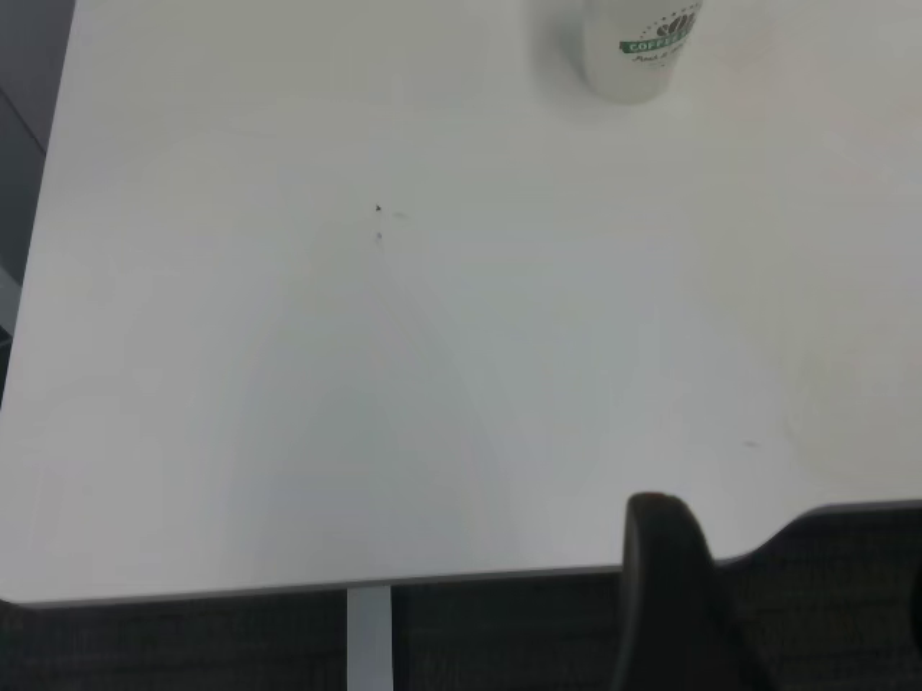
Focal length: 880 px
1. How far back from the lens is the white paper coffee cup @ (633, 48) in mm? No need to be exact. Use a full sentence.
The range from the camera to the white paper coffee cup @ (633, 48) is 553 mm.
